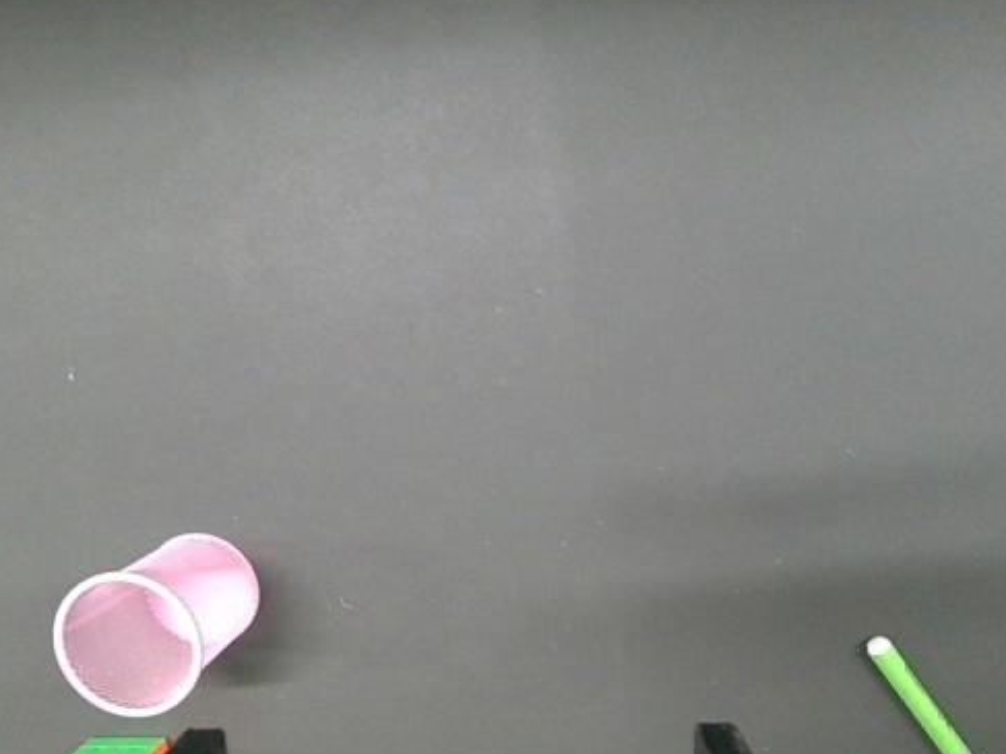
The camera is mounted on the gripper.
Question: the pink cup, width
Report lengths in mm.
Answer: 81 mm

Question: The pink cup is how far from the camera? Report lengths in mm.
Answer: 521 mm

